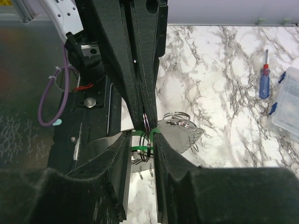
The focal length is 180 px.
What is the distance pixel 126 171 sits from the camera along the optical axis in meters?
0.116

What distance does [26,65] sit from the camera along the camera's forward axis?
0.522m

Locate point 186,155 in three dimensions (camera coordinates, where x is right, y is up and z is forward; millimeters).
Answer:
(80, -96, 415)

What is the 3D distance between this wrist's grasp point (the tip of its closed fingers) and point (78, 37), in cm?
32.1

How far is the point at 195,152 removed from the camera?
0.419 metres

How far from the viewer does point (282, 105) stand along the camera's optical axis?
44.1 centimetres

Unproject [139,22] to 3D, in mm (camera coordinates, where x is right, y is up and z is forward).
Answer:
(-7, 59, 117)

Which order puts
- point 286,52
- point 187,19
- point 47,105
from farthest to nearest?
point 187,19
point 286,52
point 47,105

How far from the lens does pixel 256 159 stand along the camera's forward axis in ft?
1.366

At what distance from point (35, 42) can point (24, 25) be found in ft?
0.344

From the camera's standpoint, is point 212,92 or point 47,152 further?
point 212,92

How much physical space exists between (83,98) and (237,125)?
0.397 m

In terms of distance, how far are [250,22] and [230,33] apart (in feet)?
0.518

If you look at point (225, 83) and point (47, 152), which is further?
point (225, 83)

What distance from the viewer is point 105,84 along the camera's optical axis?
49.4 centimetres

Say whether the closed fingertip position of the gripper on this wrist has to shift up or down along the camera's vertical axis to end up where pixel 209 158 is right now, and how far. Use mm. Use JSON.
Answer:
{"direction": "down", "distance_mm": 83}

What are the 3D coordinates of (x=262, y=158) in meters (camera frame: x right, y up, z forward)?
(0.257, -0.104, 0.418)

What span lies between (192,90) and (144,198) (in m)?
0.299

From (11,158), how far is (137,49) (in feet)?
1.410

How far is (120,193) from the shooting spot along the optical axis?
9.8 cm

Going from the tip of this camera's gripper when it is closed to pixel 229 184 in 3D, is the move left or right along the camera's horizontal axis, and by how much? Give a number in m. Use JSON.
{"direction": "right", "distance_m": 0.019}

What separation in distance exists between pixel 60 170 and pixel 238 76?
0.526 metres

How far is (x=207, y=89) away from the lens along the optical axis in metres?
0.507

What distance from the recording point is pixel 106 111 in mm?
463

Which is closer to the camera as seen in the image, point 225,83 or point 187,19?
point 225,83

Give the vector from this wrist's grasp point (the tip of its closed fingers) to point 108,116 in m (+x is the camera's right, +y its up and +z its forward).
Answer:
(-0.099, 0.011, 0.309)

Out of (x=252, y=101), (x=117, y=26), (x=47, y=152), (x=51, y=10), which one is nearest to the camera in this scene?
(x=117, y=26)
